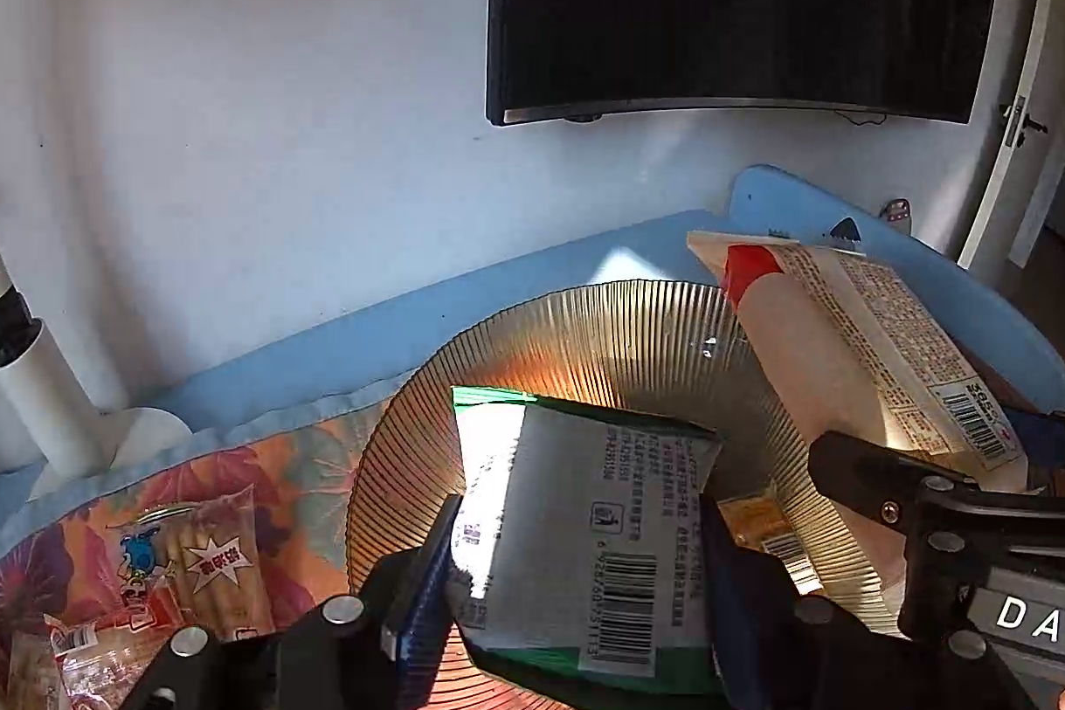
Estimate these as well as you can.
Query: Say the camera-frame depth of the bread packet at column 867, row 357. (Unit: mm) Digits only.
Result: 148
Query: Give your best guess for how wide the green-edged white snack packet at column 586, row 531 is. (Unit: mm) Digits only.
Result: 48
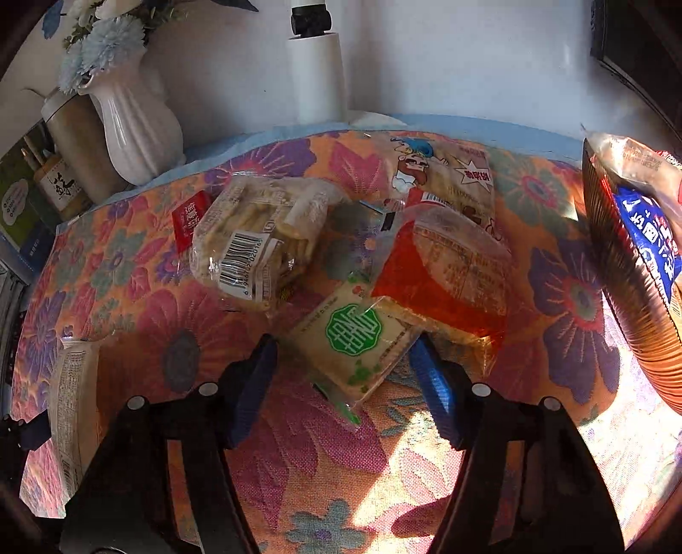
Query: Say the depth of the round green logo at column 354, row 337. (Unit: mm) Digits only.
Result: 109
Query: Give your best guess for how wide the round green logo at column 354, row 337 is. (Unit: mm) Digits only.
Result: 23
